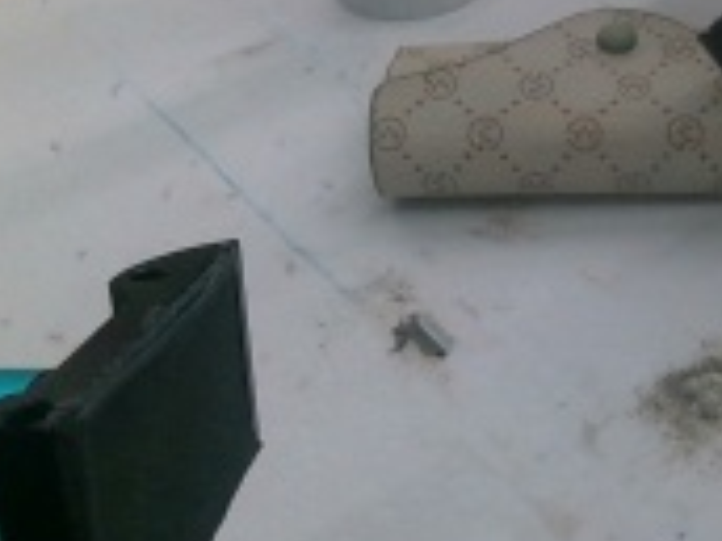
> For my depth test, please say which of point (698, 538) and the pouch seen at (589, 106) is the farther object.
The pouch seen at (589, 106)
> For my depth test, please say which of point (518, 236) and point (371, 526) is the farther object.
Point (518, 236)
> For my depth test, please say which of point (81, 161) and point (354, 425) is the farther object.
Point (81, 161)
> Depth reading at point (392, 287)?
8.9 inches
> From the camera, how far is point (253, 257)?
9.6 inches
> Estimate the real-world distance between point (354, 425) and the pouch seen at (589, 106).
3.8 inches
